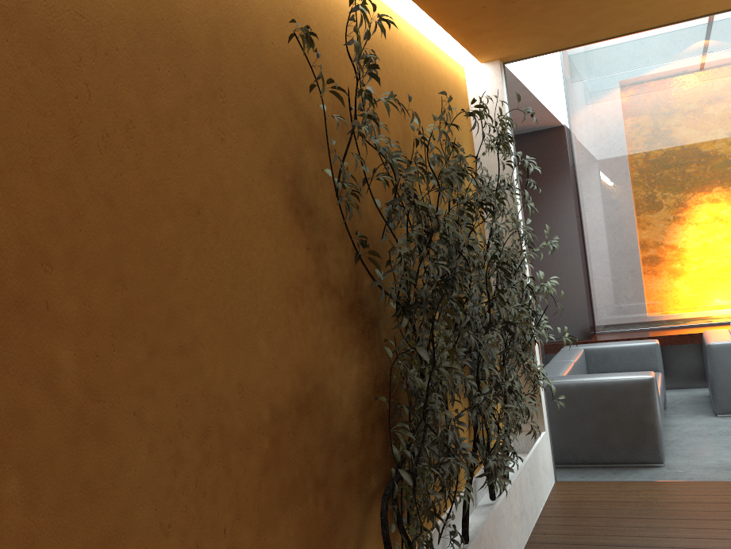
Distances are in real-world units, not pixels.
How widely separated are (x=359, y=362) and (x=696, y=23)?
6781 mm

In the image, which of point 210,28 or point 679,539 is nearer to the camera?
point 210,28

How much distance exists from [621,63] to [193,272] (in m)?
7.32

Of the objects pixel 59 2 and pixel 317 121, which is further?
pixel 317 121

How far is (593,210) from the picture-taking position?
26.8 feet

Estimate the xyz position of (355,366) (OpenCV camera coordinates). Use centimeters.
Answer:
(-4, 36, 278)

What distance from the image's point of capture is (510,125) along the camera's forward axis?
4575mm

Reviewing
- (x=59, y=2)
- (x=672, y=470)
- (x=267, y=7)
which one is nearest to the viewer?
(x=59, y=2)

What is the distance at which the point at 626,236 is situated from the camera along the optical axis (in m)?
8.04

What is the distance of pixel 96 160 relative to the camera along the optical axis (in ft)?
5.39

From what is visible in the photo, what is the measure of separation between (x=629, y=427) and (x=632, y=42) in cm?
480

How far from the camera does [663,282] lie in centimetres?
791

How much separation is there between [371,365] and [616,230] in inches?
235

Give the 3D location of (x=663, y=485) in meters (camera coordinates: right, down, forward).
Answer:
(1.97, 1.39, 4.61)

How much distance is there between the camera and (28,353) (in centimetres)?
141

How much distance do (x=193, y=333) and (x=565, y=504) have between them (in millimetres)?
3418

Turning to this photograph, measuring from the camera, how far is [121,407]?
1623mm

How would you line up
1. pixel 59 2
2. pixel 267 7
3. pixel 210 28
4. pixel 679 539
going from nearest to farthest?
pixel 59 2, pixel 210 28, pixel 267 7, pixel 679 539

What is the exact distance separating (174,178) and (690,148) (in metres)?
7.22

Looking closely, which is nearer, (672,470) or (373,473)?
(373,473)

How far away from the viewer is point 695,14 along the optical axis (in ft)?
14.5

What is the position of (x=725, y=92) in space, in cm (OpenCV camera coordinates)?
(388, -196, 757)

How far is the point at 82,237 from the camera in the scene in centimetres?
158
